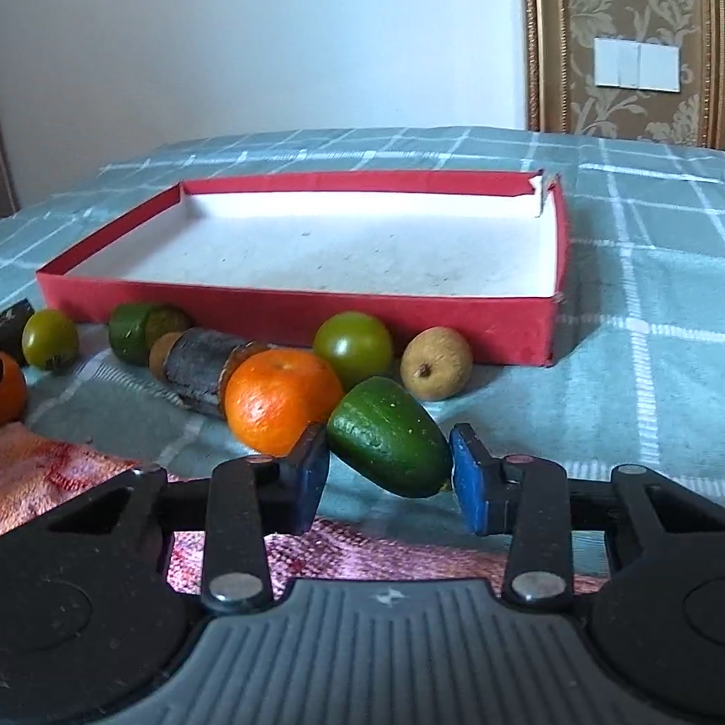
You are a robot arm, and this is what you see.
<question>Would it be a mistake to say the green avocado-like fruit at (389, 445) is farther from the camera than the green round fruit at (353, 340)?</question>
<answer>Yes.</answer>
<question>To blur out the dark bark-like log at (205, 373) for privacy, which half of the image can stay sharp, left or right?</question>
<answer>Right.</answer>
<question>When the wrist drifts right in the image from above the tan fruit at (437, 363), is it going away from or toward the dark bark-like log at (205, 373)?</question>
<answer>Away from.</answer>
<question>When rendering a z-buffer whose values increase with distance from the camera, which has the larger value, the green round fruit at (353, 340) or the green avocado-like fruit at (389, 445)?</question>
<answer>The green round fruit.</answer>
